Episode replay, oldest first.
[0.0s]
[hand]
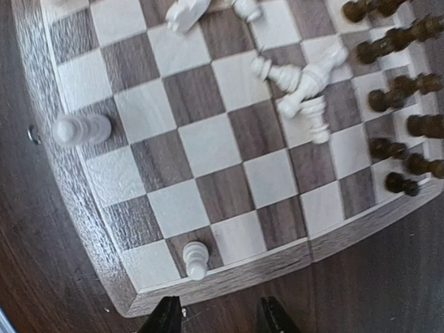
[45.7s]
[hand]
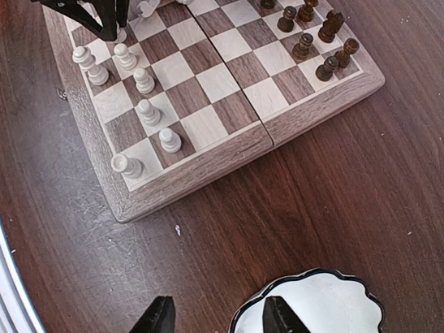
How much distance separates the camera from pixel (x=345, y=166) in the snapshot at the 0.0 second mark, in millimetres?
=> 170mm or so.
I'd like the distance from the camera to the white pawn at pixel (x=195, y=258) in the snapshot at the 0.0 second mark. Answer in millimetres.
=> 150mm.
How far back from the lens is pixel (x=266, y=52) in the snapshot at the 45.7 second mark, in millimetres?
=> 235mm or so.
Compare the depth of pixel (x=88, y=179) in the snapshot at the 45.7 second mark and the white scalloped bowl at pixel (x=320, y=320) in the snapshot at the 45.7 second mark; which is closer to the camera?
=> It looks like the white scalloped bowl at pixel (x=320, y=320) in the snapshot at the 45.7 second mark is nearer.
